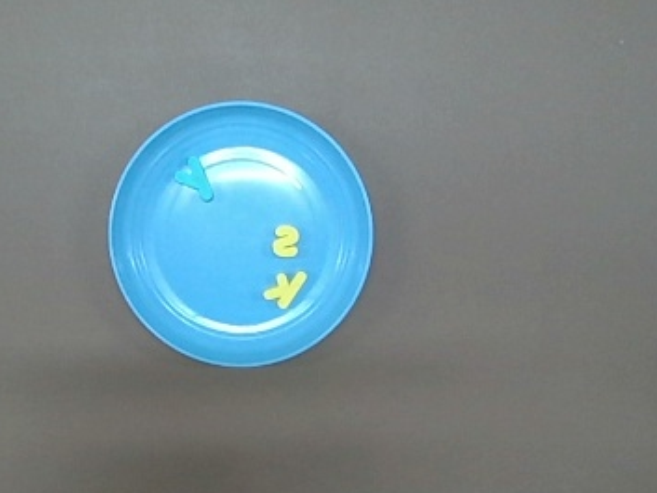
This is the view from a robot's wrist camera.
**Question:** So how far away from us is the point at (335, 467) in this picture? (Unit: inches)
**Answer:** Approx. 23.0 in

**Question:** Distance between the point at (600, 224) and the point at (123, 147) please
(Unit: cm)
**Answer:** Approx. 37.7 cm

